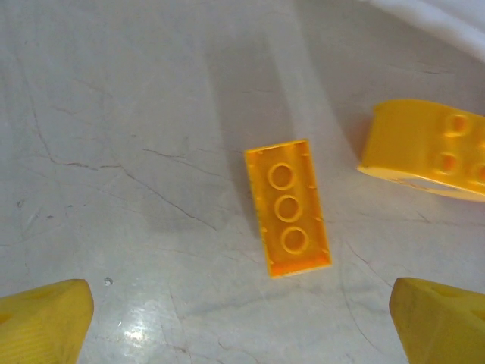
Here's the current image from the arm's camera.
Question: How far does the hand have to reach forward to get level with the yellow plastic brick at column 280, row 168?
Answer: About 6.6 cm, forward only.

Question: Which way is the yellow plastic brick at column 280, row 168 from the gripper, left or right?
Answer: Right, judging by the image.

Question: Please tell me how far I should go up or down in the tool frame to center on the yellow plastic brick at column 280, row 168.
Answer: Go 1.5 cm up.

